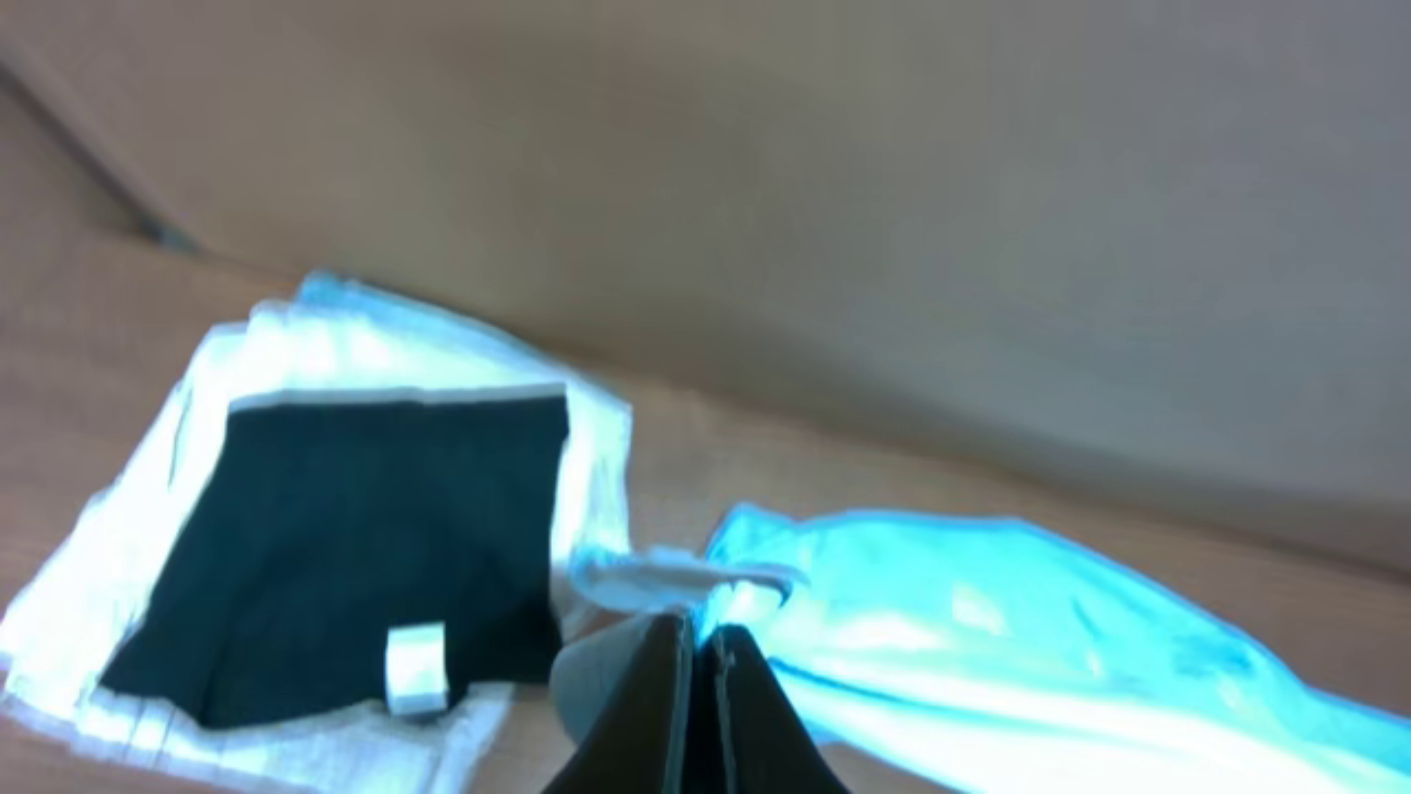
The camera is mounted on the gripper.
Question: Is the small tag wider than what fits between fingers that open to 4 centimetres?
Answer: nope

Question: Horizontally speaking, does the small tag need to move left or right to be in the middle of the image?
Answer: right

